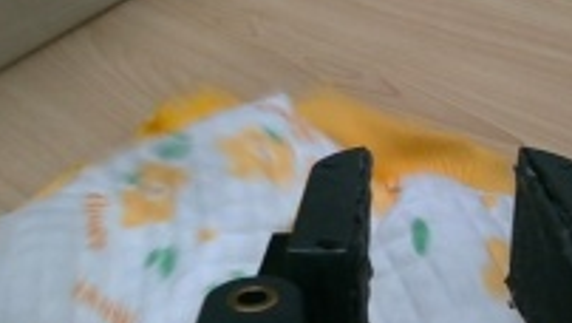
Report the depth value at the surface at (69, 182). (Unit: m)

0.283 meters

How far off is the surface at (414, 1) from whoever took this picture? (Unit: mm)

384 millimeters

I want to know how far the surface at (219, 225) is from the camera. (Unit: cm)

24.9 centimeters

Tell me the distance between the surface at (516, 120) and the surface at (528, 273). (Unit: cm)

22.9 centimeters

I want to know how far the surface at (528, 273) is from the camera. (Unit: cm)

8.9 centimeters

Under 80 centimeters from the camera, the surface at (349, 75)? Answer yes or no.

yes

